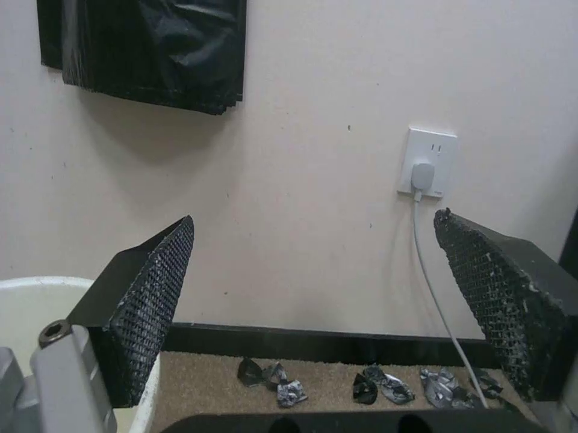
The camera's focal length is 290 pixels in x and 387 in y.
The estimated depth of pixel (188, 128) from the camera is 50 centimeters.
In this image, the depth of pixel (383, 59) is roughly 48 centimeters.
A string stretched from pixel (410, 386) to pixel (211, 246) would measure 45 centimeters.
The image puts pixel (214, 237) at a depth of 55 centimeters.
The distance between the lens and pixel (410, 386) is 59 centimeters.
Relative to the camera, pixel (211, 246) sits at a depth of 55 centimeters.
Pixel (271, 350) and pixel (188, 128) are 36 centimeters apart.
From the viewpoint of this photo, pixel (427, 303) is 61 centimeters away.
